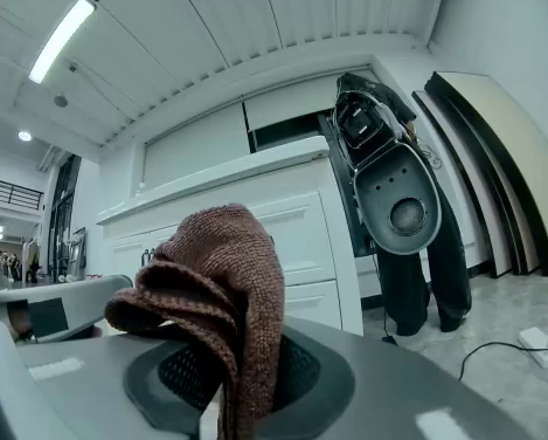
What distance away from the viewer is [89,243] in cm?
219.7

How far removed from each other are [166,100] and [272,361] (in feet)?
10.94

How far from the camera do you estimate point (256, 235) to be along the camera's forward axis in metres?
0.08

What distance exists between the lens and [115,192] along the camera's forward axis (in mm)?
2213

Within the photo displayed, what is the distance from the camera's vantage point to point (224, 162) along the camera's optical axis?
6.774ft

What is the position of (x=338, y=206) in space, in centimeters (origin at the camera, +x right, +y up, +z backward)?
(16.7, 3.5, -45.2)

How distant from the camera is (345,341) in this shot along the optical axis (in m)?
0.07

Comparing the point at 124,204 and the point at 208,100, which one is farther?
the point at 208,100

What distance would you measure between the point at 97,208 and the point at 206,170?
3.48 m

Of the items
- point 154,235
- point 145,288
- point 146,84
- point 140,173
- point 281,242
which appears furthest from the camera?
point 140,173

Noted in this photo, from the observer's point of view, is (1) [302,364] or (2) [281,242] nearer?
(1) [302,364]

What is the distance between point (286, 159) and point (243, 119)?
6.759 ft

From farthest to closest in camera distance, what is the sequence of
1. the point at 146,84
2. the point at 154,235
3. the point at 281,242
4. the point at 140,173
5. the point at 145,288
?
the point at 140,173, the point at 146,84, the point at 154,235, the point at 281,242, the point at 145,288

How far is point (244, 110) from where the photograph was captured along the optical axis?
2.16 meters

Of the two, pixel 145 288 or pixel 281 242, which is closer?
pixel 145 288

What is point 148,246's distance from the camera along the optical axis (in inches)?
21.34

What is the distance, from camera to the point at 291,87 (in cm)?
207.9

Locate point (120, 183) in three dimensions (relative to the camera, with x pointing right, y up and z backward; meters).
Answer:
(-2.461, 0.624, -2.210)

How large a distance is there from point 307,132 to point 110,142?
364.7 centimetres

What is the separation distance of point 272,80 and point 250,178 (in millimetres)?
2324

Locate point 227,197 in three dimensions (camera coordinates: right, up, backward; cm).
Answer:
(-14.1, 7.0, -51.9)

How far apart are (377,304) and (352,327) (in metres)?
1.06

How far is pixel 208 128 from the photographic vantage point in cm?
223.1
